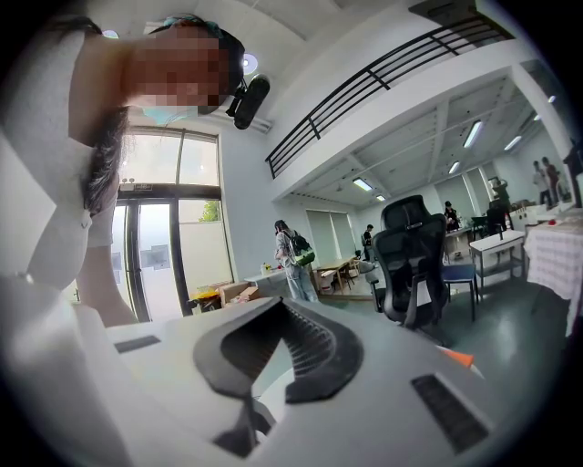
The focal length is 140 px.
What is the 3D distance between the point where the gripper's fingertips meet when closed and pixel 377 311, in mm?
1227

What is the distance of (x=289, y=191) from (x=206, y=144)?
7.804 feet

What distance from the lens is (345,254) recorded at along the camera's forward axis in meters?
4.555

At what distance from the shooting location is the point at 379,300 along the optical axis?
93.2 cm

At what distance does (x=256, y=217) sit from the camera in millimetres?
2811

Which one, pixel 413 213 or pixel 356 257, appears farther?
pixel 356 257

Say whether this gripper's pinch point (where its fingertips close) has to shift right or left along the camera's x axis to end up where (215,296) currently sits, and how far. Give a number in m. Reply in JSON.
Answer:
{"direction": "left", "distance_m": 1.156}

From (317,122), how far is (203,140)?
268.6 cm

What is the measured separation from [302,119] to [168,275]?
3.876m

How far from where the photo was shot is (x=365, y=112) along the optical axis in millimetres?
1435

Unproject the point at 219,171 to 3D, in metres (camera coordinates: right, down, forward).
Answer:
(-1.462, -1.310, 2.695)

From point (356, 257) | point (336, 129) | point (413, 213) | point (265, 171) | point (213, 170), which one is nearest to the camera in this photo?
point (413, 213)

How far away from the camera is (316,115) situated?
86.81 inches

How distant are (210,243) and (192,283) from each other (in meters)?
0.770

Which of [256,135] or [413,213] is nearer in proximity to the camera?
[413,213]

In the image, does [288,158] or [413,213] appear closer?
[413,213]

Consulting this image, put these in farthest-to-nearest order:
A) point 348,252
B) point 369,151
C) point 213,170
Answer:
point 348,252 → point 213,170 → point 369,151

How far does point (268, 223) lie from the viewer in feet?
9.661

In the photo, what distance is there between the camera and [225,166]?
8.720 feet

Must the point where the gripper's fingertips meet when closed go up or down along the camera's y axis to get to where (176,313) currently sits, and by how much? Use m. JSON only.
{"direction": "down", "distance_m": 1.262}

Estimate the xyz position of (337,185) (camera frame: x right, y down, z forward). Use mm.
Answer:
(1363, -1254, 3493)

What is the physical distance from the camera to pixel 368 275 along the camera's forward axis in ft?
3.569

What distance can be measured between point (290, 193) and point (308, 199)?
70.0 centimetres

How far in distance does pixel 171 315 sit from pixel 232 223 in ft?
6.260

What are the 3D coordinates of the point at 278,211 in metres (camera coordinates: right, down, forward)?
(-0.207, -0.490, 3.204)

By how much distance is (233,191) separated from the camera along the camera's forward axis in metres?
2.650

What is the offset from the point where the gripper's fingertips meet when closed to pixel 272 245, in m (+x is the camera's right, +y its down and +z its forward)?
(-0.294, 0.239, 2.764)
